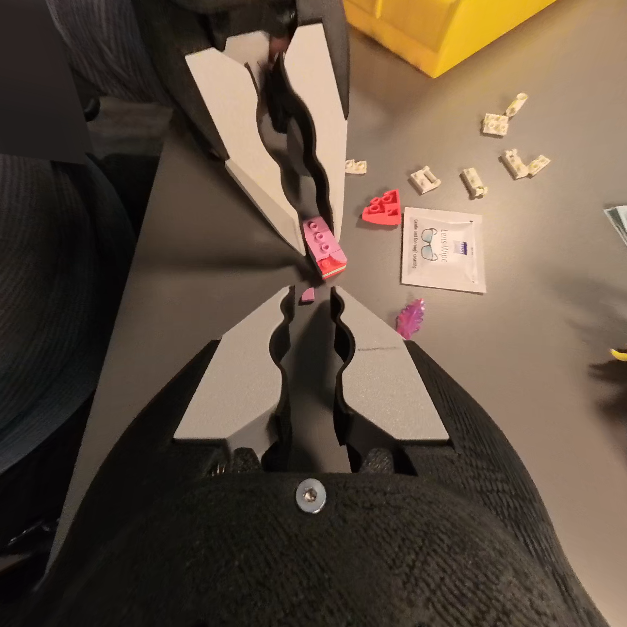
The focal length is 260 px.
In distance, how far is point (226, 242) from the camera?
0.564 ft

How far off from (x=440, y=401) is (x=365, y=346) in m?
0.029

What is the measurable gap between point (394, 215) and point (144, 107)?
149.2 centimetres

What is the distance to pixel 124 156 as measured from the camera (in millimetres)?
309

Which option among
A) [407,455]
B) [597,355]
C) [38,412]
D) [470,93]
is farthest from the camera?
[470,93]

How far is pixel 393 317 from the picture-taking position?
154 millimetres

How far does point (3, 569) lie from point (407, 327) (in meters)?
0.489

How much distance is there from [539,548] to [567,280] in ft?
0.565

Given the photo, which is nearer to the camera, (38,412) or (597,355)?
(597,355)

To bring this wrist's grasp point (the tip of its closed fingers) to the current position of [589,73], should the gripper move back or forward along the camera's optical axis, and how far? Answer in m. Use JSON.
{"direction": "forward", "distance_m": 0.065}

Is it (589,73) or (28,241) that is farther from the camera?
(589,73)

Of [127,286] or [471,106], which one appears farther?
[471,106]

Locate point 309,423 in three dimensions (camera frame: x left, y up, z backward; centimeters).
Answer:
(0.2, -5.7, -13.6)

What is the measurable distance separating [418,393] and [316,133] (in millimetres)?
134

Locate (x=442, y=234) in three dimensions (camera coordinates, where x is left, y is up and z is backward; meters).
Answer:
(-0.082, 0.051, -0.168)

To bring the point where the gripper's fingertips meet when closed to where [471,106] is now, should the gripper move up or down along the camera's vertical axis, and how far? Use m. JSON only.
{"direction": "up", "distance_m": 0.150}

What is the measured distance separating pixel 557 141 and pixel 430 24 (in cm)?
12.4

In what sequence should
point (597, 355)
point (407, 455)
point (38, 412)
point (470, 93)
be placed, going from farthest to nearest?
point (470, 93) → point (38, 412) → point (597, 355) → point (407, 455)

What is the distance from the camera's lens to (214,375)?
8.2 centimetres

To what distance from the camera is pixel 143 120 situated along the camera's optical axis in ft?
3.659

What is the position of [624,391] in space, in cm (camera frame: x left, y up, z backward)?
(-16.5, -4.1, -13.9)

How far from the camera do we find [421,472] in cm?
5.7

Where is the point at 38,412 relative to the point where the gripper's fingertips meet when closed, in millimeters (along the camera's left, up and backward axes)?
(198, -85, -37)

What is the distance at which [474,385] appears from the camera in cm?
14.1

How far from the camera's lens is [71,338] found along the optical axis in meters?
0.195

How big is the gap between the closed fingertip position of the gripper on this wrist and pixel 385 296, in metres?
0.044

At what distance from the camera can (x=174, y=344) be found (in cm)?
15.1
